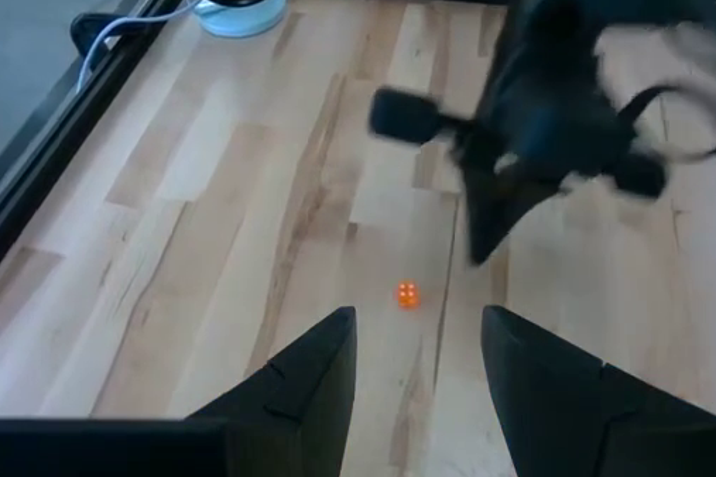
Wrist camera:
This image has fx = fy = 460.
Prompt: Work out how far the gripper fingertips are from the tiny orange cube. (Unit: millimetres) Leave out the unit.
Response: 235

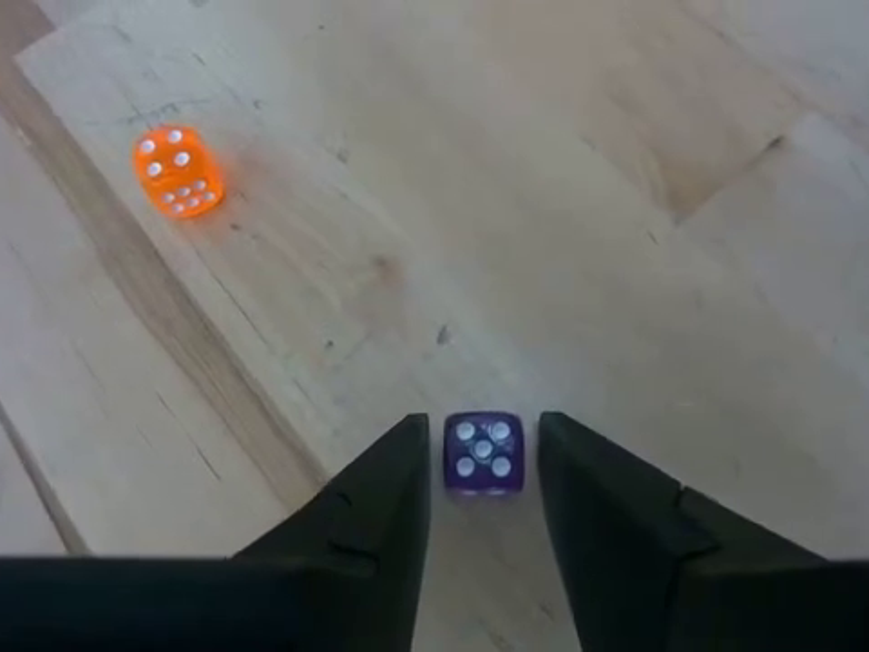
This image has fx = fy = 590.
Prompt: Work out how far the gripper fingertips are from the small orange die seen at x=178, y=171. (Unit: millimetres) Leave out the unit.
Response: 83

